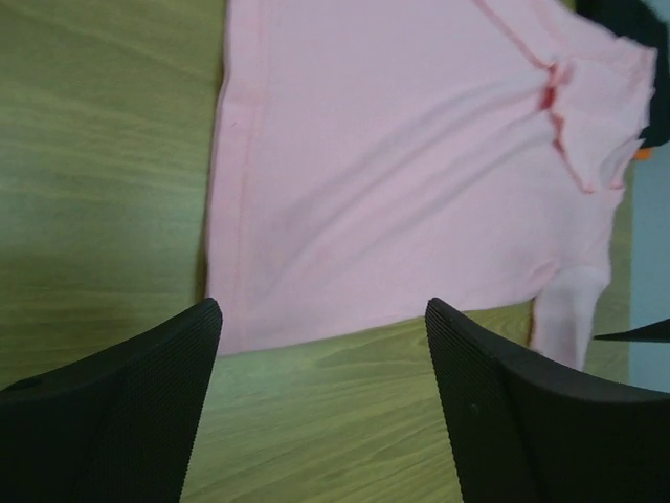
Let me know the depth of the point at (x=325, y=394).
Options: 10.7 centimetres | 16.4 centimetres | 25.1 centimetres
25.1 centimetres
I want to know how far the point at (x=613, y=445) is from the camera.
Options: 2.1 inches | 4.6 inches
2.1 inches
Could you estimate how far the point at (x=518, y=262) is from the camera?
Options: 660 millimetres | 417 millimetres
417 millimetres
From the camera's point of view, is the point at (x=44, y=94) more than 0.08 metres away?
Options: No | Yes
Yes
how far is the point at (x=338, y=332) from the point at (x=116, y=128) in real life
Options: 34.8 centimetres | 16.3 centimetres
16.3 centimetres
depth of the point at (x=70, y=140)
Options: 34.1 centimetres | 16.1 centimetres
16.1 centimetres
